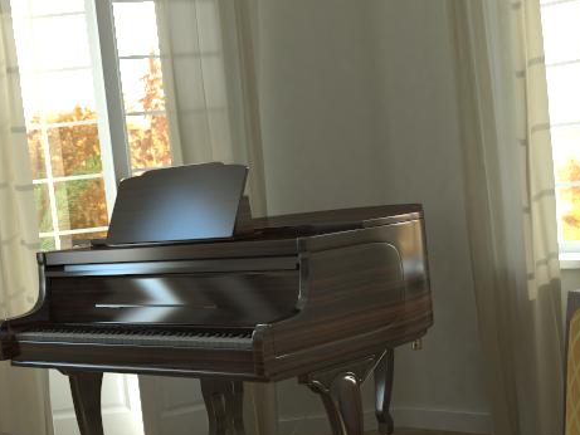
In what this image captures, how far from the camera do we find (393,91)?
570 cm

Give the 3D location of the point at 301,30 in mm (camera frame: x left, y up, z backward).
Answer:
(-58, 953, -5770)

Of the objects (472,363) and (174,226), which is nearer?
(174,226)

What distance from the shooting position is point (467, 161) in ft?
17.0

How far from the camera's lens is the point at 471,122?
5185 millimetres

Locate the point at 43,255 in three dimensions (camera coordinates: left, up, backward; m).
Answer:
(1.00, -0.16, -4.54)

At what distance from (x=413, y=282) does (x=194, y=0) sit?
88.0 inches

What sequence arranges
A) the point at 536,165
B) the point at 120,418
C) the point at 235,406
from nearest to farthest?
the point at 235,406, the point at 536,165, the point at 120,418

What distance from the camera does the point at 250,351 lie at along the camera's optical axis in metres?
3.47

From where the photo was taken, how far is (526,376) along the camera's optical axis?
5.08 m

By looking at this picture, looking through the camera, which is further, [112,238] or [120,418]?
[120,418]

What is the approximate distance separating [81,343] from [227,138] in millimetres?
1828

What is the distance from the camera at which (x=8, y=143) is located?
562cm

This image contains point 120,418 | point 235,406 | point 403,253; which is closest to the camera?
point 403,253

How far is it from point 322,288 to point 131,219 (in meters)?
1.03

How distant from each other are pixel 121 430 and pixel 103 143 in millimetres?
1570

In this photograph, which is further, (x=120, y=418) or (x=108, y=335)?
(x=120, y=418)

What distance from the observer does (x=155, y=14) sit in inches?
219

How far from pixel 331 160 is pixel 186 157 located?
78 cm

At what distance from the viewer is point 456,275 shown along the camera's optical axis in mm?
5540

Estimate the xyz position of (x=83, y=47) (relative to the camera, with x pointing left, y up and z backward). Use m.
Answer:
(1.11, 0.91, -6.04)

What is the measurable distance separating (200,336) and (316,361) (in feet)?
1.46

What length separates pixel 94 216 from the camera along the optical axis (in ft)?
19.9
